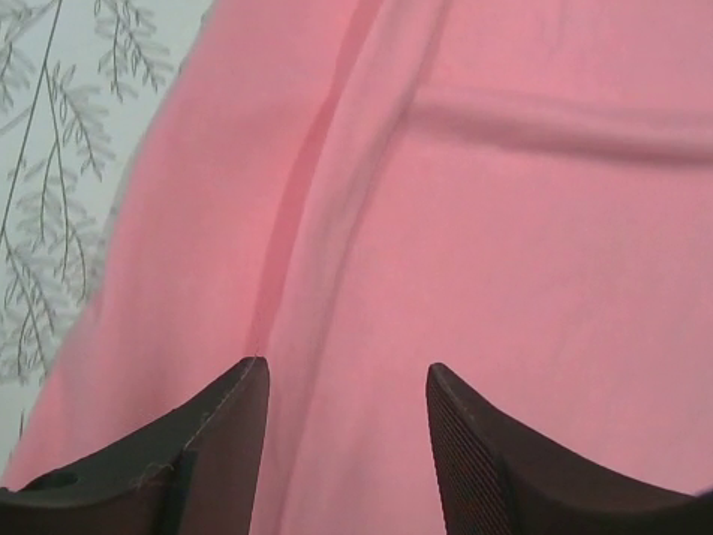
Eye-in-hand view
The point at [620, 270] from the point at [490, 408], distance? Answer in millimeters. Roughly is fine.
approximately 175mm
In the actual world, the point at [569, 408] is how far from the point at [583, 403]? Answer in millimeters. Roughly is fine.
approximately 7mm
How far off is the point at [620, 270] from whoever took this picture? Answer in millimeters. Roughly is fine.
approximately 257mm
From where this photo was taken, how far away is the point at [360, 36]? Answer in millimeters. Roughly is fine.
approximately 242mm
